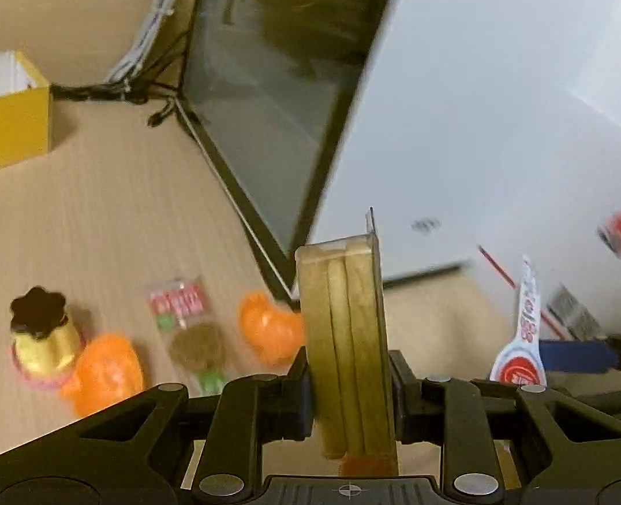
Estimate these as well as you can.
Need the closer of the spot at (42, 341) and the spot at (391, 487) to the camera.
spot at (391, 487)
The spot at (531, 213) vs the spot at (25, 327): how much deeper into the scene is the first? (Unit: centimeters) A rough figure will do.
14
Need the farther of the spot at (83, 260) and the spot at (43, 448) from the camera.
spot at (83, 260)
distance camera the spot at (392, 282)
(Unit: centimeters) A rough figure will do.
37
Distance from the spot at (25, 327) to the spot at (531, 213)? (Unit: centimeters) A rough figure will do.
39
